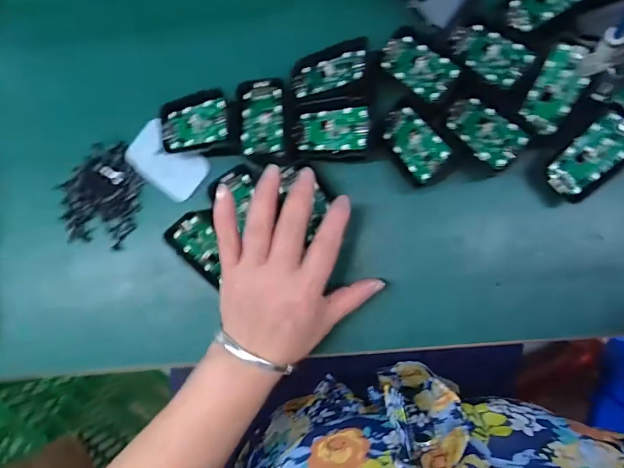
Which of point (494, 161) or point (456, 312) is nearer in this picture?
point (494, 161)

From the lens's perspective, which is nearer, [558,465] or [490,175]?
[558,465]

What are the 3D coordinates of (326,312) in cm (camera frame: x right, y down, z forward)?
(1.2, 6.0, 31.5)

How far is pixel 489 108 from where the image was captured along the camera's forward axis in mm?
323

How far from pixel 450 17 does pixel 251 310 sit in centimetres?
26.4

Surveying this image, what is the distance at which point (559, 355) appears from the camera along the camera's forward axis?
0.904 metres

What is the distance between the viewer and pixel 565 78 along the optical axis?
305 mm

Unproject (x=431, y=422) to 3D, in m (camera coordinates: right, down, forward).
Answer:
(0.082, 0.129, 0.270)

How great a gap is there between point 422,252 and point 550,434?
182 mm

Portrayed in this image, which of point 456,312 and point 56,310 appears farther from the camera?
point 56,310

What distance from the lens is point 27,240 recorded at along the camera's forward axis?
42.1 cm

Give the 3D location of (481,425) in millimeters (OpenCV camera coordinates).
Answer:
(117, 132, 269)

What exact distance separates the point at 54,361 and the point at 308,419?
9.55 inches

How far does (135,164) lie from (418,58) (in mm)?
259

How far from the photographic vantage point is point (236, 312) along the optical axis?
0.307 m

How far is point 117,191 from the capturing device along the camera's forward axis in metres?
0.402

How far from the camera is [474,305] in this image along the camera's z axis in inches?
14.12

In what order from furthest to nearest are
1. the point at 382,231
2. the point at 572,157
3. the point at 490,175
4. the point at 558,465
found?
1. the point at 382,231
2. the point at 490,175
3. the point at 572,157
4. the point at 558,465

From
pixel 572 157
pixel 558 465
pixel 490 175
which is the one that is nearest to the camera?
pixel 558 465

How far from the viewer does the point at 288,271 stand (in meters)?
0.291

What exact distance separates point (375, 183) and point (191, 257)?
171mm

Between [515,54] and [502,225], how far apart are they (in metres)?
0.129

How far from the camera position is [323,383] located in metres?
0.431
